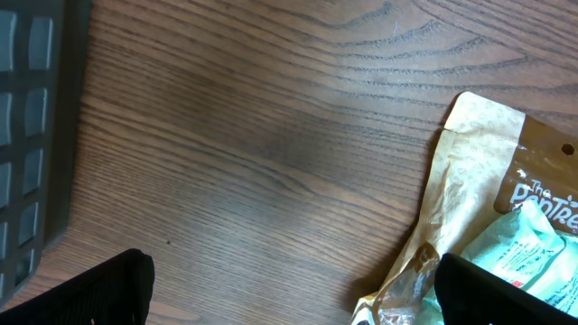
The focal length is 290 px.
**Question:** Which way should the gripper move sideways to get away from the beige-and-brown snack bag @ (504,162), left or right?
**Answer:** left

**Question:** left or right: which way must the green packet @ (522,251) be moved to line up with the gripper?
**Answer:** left

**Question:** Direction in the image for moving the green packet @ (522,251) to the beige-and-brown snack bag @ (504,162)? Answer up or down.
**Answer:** up

